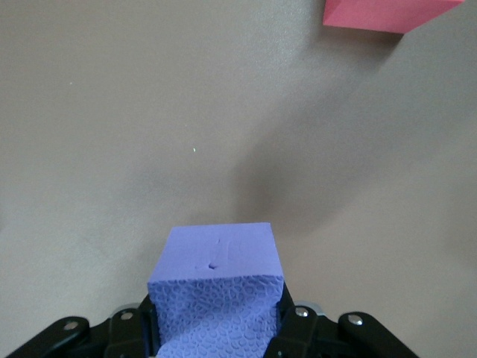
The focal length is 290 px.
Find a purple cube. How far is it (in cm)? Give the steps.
Pixel: (216, 283)
Edges: (148, 290), (282, 290)
Size in pixels = 282 - 148 = 134 px
Real size ≈ 5.5 cm
Depth = focal length × real size / size in pixels = 290 × 5.5 / 134 = 11.9 cm
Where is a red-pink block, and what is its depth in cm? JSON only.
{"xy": [399, 16], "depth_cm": 18.0}
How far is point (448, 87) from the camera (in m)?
0.217
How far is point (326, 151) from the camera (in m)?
0.231
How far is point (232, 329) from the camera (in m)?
0.120
